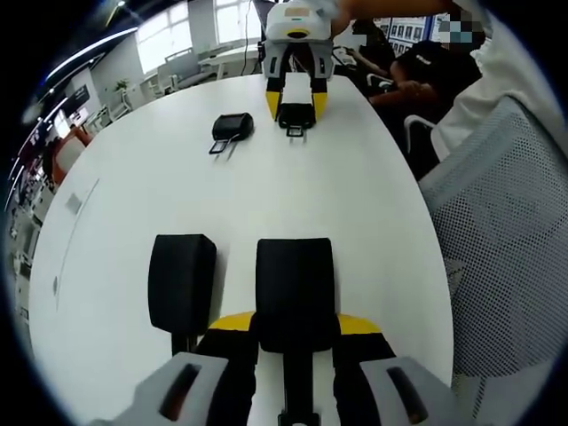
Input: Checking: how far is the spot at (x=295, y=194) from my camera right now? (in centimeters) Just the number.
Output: 17.8
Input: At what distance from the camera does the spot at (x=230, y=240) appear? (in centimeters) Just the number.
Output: 15.3
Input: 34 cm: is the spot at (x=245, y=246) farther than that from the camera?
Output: No
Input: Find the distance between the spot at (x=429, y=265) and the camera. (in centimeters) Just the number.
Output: 13.8
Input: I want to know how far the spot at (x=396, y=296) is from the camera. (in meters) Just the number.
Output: 0.126
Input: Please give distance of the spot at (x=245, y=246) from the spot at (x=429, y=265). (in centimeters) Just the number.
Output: 16.7
